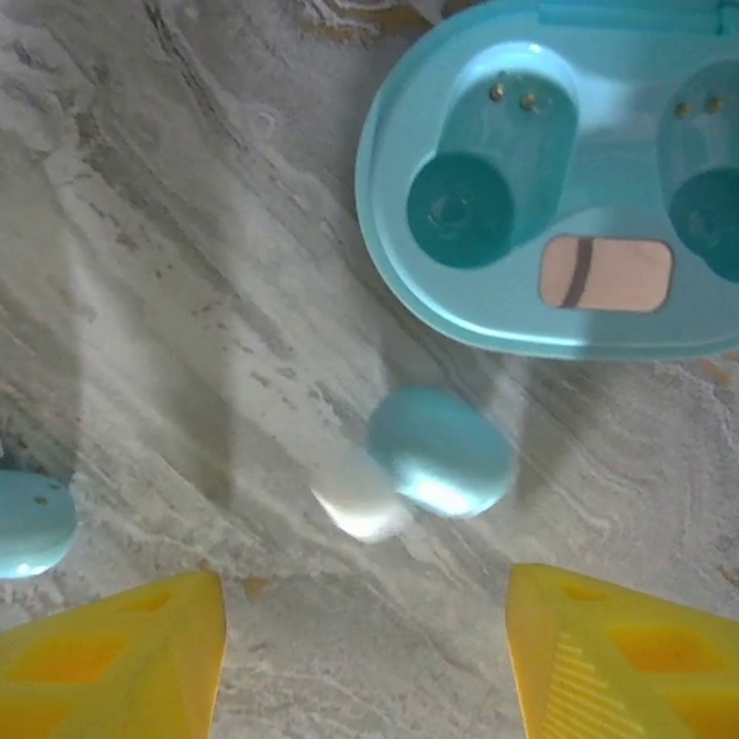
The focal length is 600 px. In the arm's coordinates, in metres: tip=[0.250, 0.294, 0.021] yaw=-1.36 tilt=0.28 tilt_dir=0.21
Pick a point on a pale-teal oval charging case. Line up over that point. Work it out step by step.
Pale-teal oval charging case: at (738, 188)
Where the gripper would land: (365, 579)
Offset right in the image ~ 0.045 m
Offset up in the image ~ 0.059 m
Image right, in the arm's axes = (cos(yaw), sin(yaw)) = (cos(-1.36), sin(-1.36)) = (0.209, -0.978)
Image up, in the arm's axes = (-sin(yaw), cos(yaw)) = (0.978, 0.209)
Move = offset right * image right + offset up * image up = 0.045 * (0.209, -0.978) + 0.059 * (0.978, 0.209) = (0.067, -0.032) m
Goal = tip + move = (0.250, 0.294) + (0.067, -0.032) = (0.317, 0.262) m
Distance to move = sqrt(0.067**2 + (-0.032)**2) = 0.074 m
Lined up already (within 0.02 m)? 0.074 >= 0.02, so no
